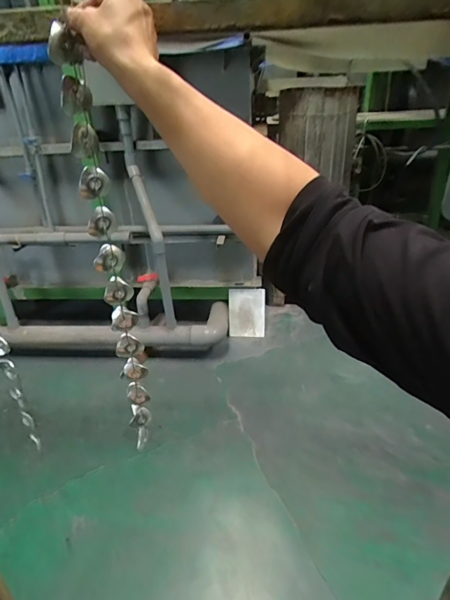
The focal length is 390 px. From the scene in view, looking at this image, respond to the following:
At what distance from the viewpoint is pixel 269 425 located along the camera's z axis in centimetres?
190.8

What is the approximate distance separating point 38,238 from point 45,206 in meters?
0.19

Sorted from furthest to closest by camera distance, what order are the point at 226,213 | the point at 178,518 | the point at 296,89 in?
the point at 296,89 > the point at 178,518 > the point at 226,213

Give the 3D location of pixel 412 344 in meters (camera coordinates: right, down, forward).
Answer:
(0.112, 0.026, 0.233)

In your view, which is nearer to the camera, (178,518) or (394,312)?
(394,312)

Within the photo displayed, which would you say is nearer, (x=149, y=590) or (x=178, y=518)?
(x=149, y=590)

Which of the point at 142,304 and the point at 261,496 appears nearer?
the point at 261,496

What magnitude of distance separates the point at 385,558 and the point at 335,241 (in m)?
1.54

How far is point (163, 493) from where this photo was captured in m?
1.59

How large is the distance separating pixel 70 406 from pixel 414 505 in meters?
1.67

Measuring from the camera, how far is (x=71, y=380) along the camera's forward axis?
2189 millimetres

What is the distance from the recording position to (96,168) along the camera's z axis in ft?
1.45

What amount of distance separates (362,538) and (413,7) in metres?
1.59

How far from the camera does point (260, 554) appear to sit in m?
1.35

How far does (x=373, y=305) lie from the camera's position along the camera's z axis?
246mm

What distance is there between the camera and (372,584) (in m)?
1.29

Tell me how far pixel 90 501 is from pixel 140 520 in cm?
21.9

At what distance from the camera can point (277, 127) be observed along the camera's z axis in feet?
8.16

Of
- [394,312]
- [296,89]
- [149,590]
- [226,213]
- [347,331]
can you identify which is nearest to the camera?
[394,312]

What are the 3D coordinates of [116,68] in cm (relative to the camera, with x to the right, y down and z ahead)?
(-9.4, -19.9, 33.7)

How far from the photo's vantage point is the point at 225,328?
7.766 ft

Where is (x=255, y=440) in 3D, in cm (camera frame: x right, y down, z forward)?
(13.8, 64.0, 178.8)

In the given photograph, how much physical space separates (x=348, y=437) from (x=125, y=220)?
1.71 meters
